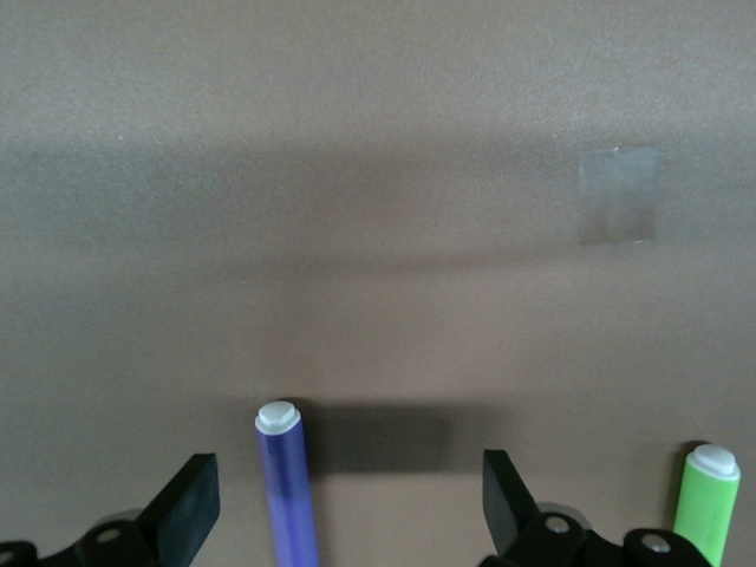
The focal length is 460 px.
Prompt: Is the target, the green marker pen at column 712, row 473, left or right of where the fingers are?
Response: right

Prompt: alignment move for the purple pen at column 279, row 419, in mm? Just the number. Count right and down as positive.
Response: [-25, -18]

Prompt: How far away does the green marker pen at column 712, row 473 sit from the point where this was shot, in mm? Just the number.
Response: 160

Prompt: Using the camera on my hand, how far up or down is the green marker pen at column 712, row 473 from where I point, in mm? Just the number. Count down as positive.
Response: +2

